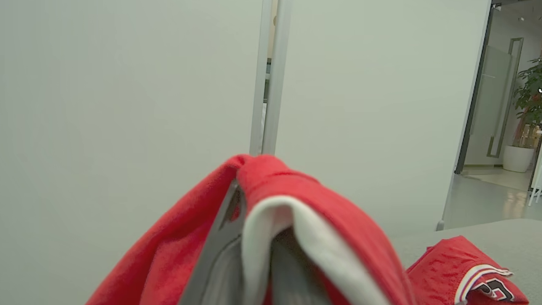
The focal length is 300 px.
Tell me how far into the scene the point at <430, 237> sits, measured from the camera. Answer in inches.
32.0 inches

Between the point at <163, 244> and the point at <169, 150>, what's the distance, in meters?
0.665 meters

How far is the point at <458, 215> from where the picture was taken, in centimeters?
262.6 centimeters

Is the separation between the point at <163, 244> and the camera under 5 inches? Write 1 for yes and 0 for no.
1

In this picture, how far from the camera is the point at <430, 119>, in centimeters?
124.3 centimeters

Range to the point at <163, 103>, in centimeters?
70.0 centimeters

